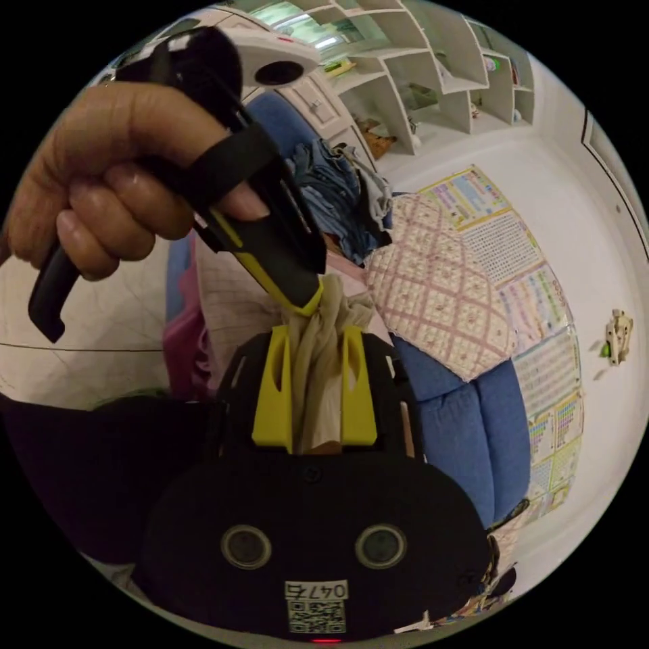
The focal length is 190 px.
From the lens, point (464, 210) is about 115.0 centimetres away.
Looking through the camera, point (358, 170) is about 58.3 centimetres away.
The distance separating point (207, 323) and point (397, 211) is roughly 116.4 centimetres.
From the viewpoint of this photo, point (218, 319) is 28.5 centimetres away.
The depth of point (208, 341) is 28.1 centimetres.
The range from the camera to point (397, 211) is 97.2 centimetres.
